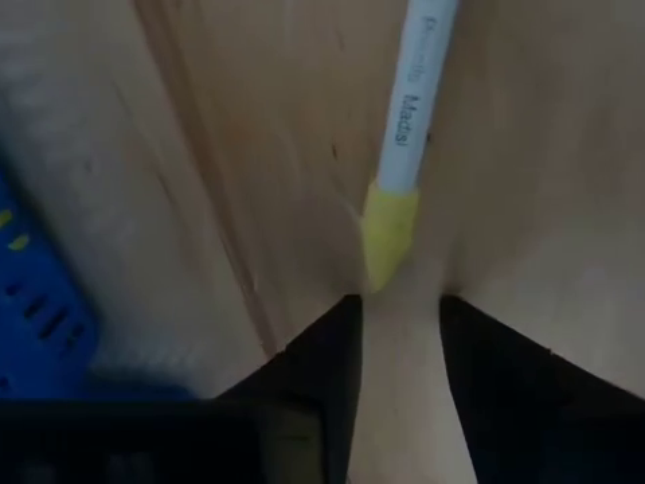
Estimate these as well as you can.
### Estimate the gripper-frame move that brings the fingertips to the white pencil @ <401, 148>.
5 mm left, 45 mm up, 16 mm back

